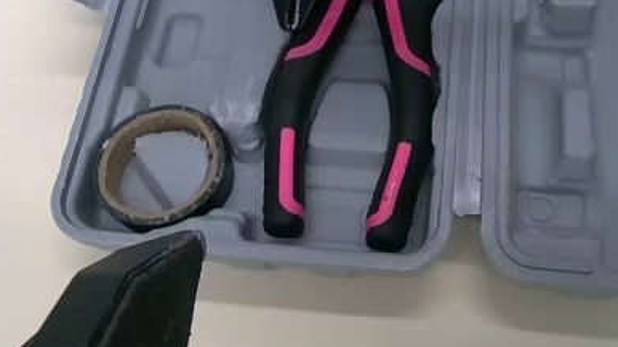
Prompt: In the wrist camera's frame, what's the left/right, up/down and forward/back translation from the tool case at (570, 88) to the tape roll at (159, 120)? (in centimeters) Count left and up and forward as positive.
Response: 13.2, -1.0, -0.2

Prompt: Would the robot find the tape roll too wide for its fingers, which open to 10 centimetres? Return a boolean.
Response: false

